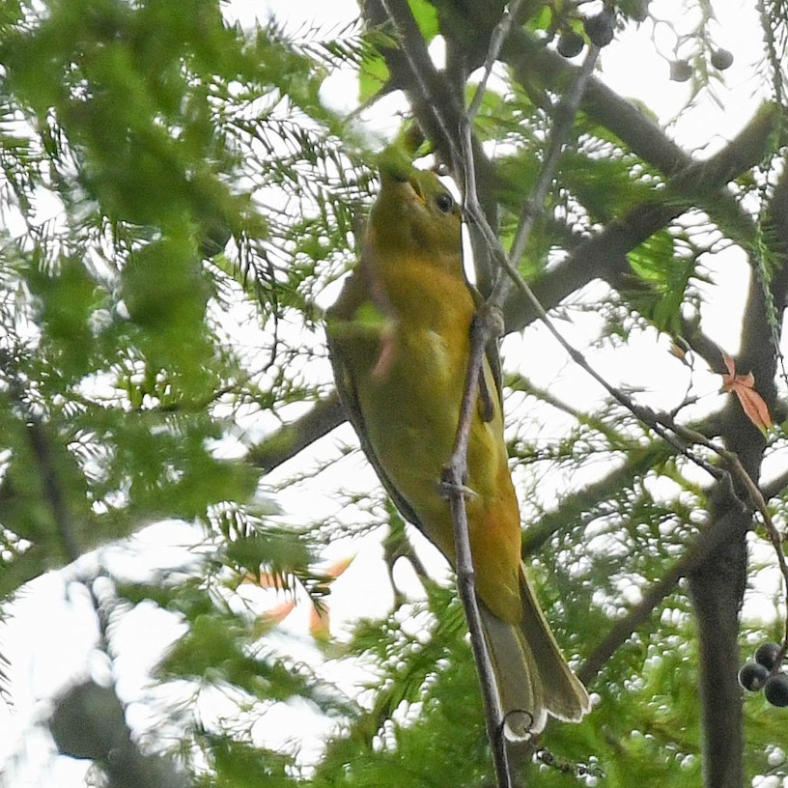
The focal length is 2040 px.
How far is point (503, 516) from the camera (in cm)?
64.9
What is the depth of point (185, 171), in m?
0.392
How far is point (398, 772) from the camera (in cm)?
59.2
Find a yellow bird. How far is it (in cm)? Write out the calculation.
Position in the image: (420, 425)
Edges: (382, 155), (536, 730)
Span in pixels = √((536 − 382)² + (730 − 155)²) = 595 px
Real span ≈ 19.5 cm
Depth = focal length × real span ÷ span in pixels = 2040 × 19.5 ÷ 595 = 66.9 cm
